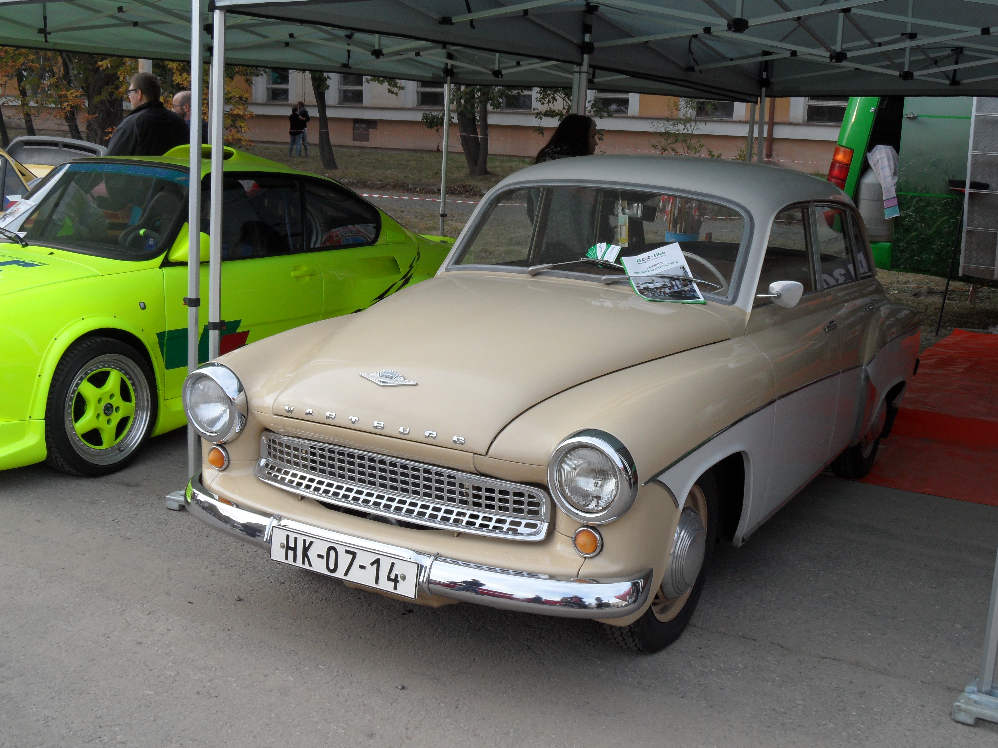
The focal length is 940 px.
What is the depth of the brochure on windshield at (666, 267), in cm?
390.0
